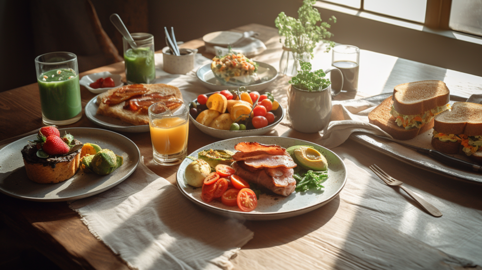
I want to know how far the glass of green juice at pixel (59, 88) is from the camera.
Roughly 86.6 cm
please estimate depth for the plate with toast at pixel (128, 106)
Roughly 92.1 cm
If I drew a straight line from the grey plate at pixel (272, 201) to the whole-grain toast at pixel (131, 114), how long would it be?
Roughly 37.4 cm
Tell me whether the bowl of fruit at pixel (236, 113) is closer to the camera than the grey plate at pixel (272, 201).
No
